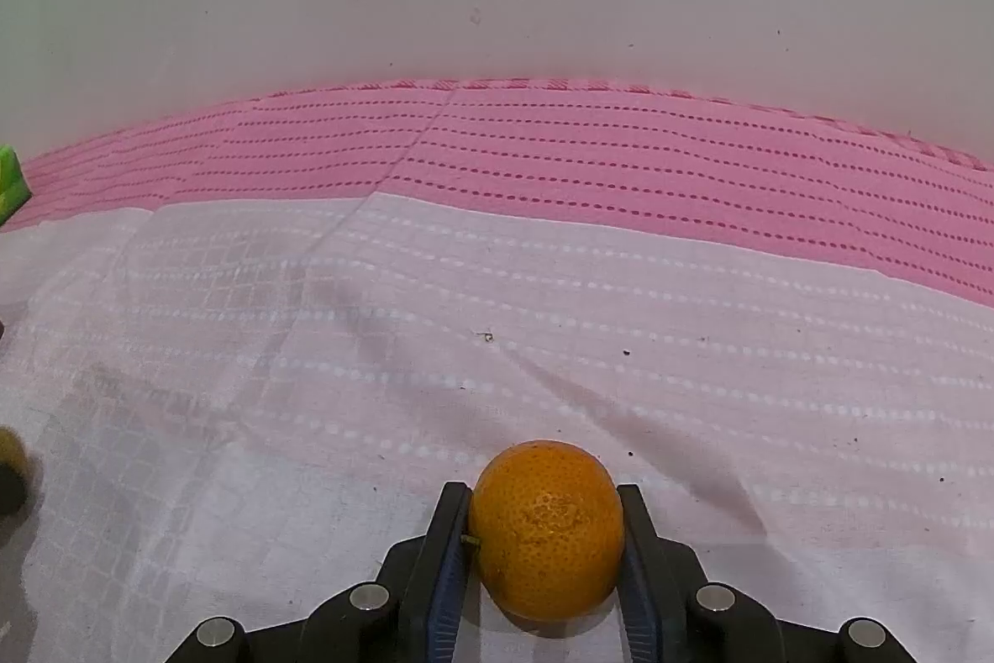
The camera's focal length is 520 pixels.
Is the orange seen at [545, 511]'s width bigger than 62mm?
No

Report the depth value at the orange seen at [545, 511]. Use millimeters.
It's about 92mm away.

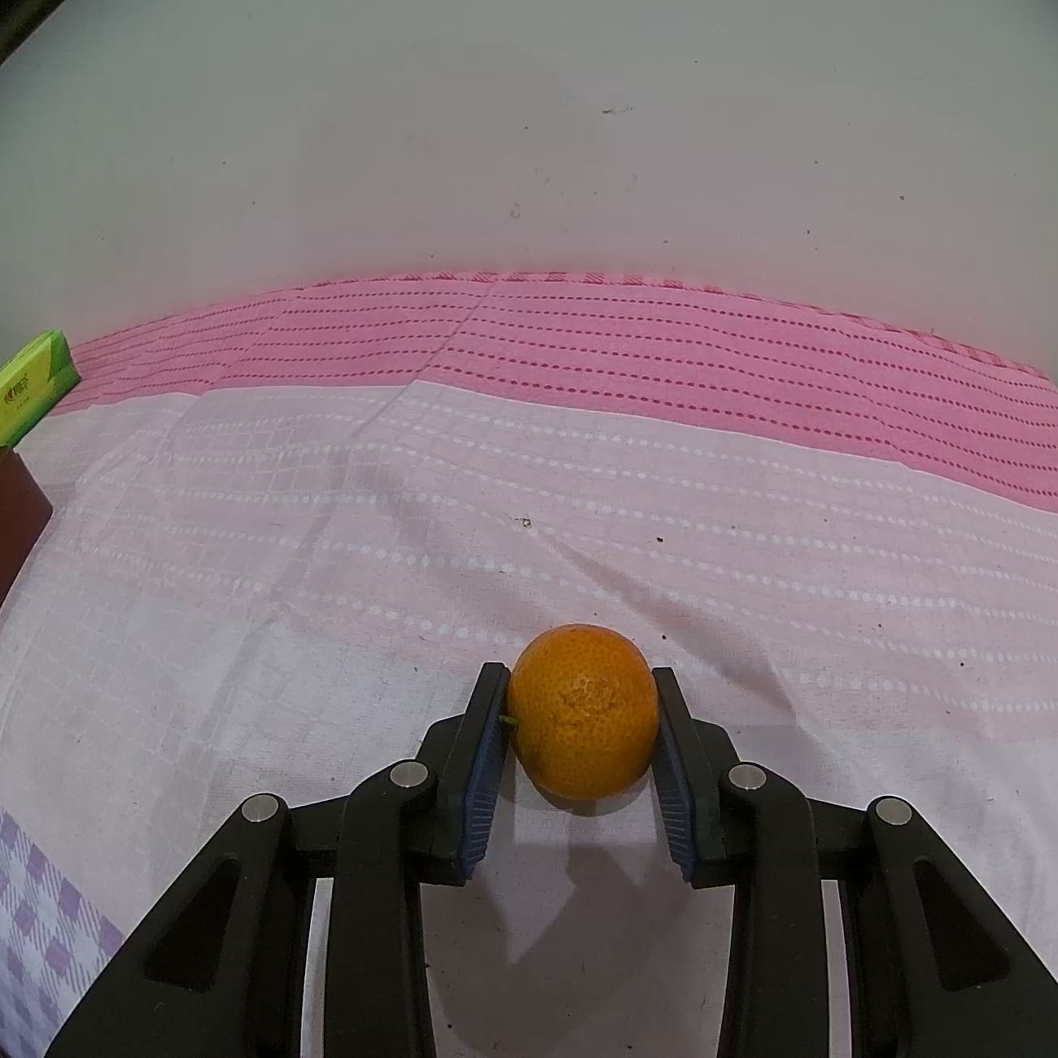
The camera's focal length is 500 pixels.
Report the depth value at the orange. Use millimeters.
It's about 92mm away.

